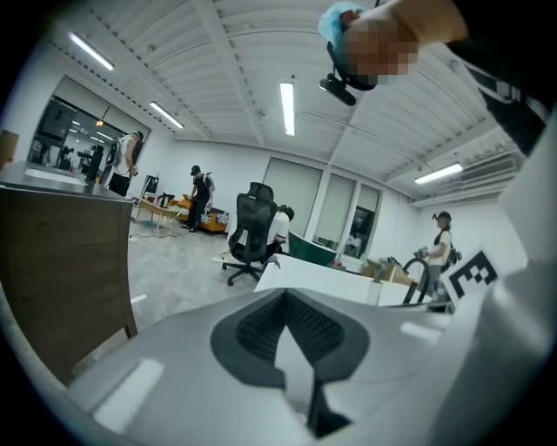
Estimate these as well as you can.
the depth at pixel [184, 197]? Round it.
It's 325cm away.
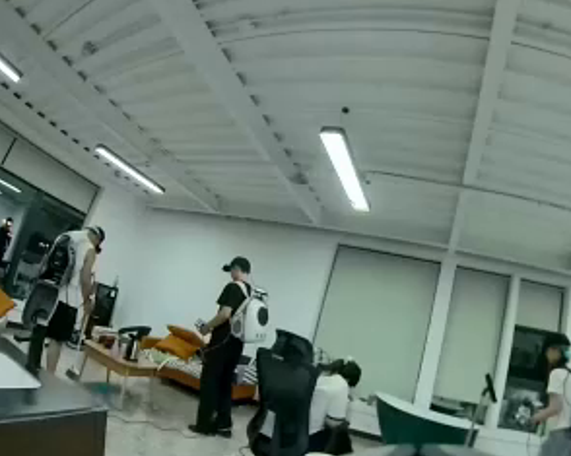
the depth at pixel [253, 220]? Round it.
It's 502cm away.
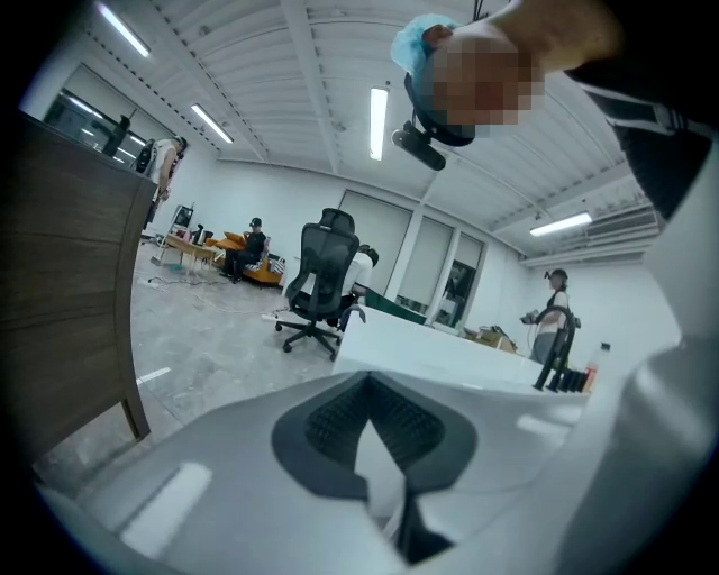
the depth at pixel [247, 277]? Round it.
It's 287cm away.
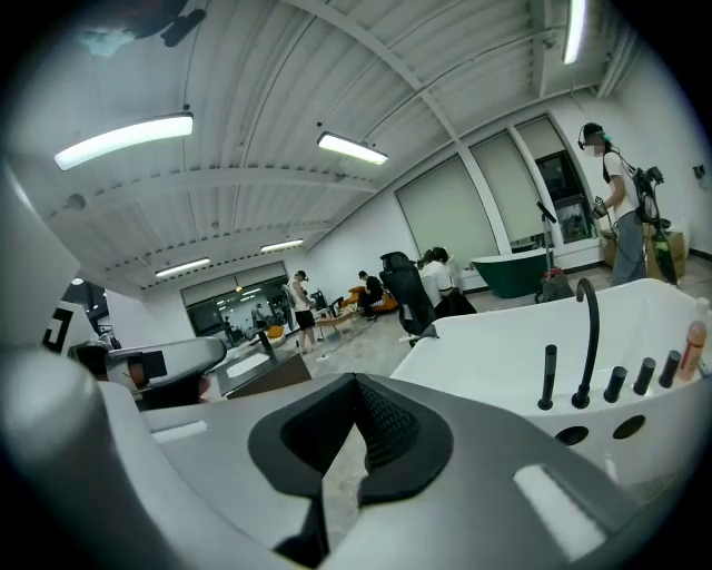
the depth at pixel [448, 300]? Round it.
It's 142cm away.
